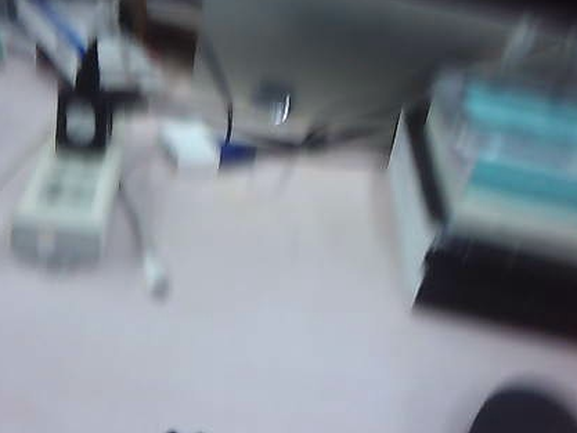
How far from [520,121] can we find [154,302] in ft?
1.028

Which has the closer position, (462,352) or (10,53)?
(462,352)

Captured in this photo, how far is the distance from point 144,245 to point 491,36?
0.381m

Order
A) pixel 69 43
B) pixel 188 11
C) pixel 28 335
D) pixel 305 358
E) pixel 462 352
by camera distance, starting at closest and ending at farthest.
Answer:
pixel 28 335 → pixel 305 358 → pixel 462 352 → pixel 69 43 → pixel 188 11

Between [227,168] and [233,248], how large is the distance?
11.4 centimetres

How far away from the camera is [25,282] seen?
0.382 metres

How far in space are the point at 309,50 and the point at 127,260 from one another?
312 mm

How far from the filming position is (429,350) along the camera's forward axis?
416mm

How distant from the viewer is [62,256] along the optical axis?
392 millimetres

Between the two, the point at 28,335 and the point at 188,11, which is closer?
the point at 28,335

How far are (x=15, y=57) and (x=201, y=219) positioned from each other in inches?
12.08

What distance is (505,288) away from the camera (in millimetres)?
436

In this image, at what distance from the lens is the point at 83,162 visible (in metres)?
0.429

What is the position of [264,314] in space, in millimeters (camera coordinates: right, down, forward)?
(-15, 63, 408)

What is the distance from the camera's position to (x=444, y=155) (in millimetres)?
483

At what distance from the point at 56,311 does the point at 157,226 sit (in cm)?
11.0

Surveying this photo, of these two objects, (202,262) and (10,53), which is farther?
(10,53)

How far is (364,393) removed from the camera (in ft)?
1.225

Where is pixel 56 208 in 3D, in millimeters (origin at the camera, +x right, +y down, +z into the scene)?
(-146, -5, 386)

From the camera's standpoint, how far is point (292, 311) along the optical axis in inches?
16.33

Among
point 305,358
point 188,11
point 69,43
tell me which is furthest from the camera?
point 188,11

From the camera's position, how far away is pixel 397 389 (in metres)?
0.383

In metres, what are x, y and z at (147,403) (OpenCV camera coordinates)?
(-0.075, 0.099, 0.332)
